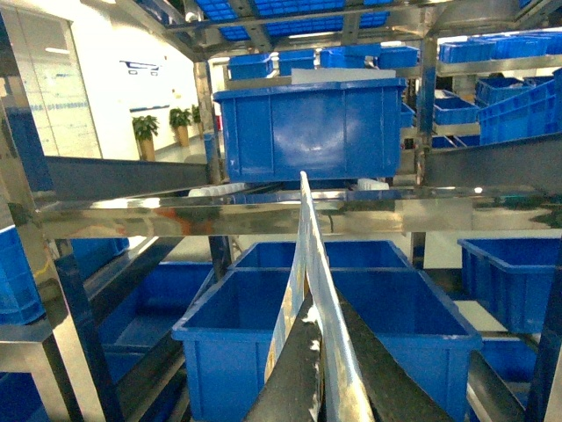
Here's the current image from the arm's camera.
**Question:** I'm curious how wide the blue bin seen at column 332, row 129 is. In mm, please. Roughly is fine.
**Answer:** 169 mm

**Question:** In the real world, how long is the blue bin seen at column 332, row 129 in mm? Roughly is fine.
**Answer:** Roughly 326 mm at its longest.

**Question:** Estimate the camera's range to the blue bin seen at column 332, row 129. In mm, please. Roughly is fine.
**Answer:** That's 642 mm.

